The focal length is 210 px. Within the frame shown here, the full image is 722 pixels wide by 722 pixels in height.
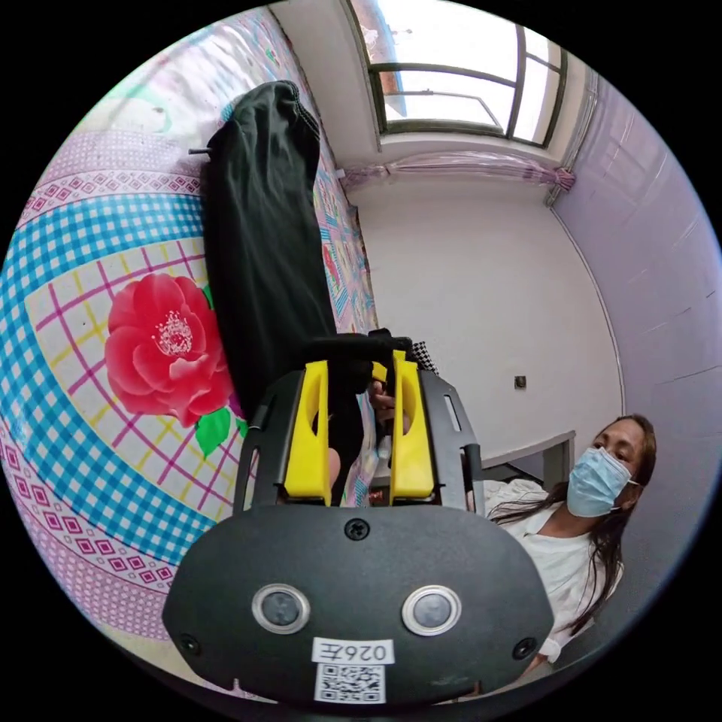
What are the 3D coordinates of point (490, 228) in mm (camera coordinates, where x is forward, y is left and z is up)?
(1337, -1060, 1168)

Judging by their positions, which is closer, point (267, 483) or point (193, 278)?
point (267, 483)

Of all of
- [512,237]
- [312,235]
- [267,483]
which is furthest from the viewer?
[512,237]

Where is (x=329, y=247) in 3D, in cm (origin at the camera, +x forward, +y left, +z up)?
(54.3, 9.8, 34.8)

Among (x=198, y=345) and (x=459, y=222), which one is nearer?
(x=198, y=345)

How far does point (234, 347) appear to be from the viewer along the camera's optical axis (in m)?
0.130

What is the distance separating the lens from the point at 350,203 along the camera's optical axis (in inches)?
60.56

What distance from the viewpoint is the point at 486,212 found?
1348mm

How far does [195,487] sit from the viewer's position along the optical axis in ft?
0.264

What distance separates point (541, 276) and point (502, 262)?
37.4 centimetres

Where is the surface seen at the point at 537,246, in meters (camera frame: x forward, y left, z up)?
(1.253, -1.492, 1.049)

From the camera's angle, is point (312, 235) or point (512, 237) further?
point (512, 237)

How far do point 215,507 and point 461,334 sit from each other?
1.473 meters

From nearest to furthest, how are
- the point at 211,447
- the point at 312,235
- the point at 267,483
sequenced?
1. the point at 267,483
2. the point at 211,447
3. the point at 312,235

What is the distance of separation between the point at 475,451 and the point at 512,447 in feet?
5.046

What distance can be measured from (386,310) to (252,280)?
54.55 inches

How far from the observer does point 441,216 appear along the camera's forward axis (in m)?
1.425

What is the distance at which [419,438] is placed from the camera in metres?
0.078

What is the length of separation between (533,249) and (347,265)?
5.467 ft

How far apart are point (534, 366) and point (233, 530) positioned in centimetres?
167.9

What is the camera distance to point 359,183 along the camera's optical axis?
1304 millimetres

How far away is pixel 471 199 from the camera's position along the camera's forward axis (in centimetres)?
137.7

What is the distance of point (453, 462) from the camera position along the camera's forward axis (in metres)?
0.069
